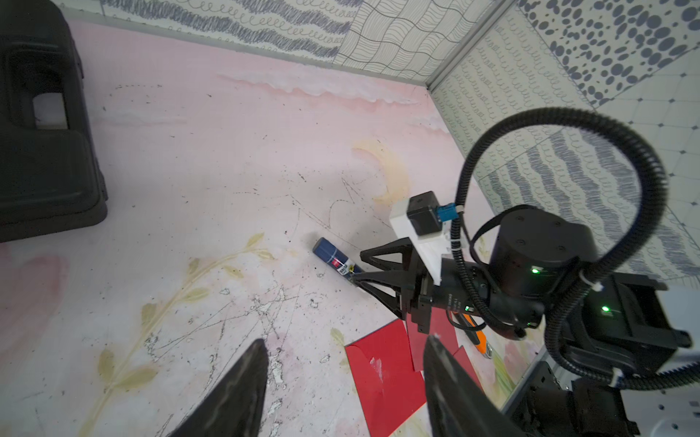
Prompt: Please tell me the depth of pixel (503, 332) as seen from the camera. Give it in centimetres. Just the number.
Response: 25.4

Prompt: Give me the depth of pixel (341, 273). Give it in centimetres. Just the number.
Response: 35.7

Prompt: Is pixel (436, 388) in front of pixel (376, 164), as seen from the camera? Answer yes or no.
Response: yes

Prompt: pixel (194, 386) vs pixel (225, 172), which is further away
Response: pixel (225, 172)

Prompt: How far is pixel (294, 303) from me, looking through this camera? Give it in centimetres. Just the number.
Response: 32.0

Prompt: What is the true 3D distance from pixel (225, 172) to pixel (194, 386)? Give it in centimetres. Just the number.
Response: 23.8

